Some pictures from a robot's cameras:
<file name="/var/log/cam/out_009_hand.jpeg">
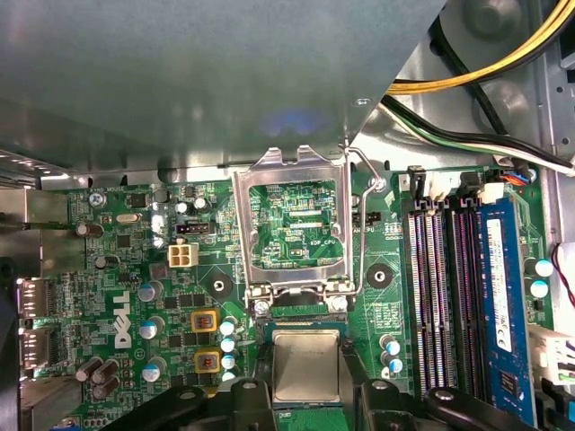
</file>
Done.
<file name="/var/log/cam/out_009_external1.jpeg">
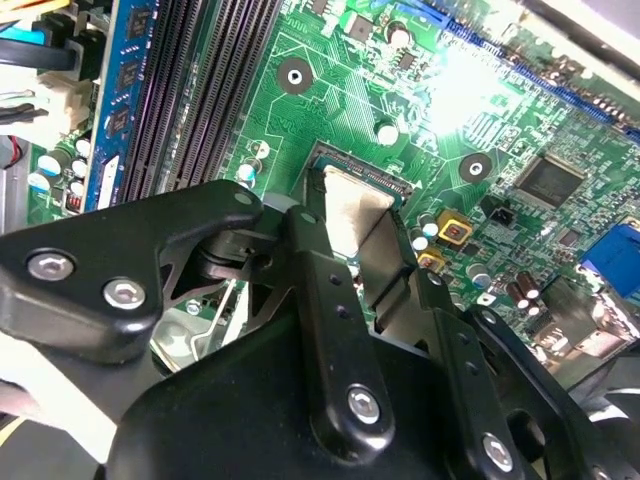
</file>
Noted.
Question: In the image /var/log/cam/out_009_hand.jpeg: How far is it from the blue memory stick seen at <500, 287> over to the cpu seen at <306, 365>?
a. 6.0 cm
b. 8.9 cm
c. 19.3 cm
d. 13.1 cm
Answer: b

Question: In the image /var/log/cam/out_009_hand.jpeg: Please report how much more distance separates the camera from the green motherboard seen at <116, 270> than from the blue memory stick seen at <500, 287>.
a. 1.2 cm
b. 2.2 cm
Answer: b

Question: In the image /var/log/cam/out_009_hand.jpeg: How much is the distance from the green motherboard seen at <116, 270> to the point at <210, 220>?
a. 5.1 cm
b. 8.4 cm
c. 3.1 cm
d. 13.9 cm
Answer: a

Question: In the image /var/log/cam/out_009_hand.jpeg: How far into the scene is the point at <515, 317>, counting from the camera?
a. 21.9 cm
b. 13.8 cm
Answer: b

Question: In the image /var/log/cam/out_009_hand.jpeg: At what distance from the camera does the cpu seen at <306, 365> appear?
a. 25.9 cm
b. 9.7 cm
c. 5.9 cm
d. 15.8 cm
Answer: d

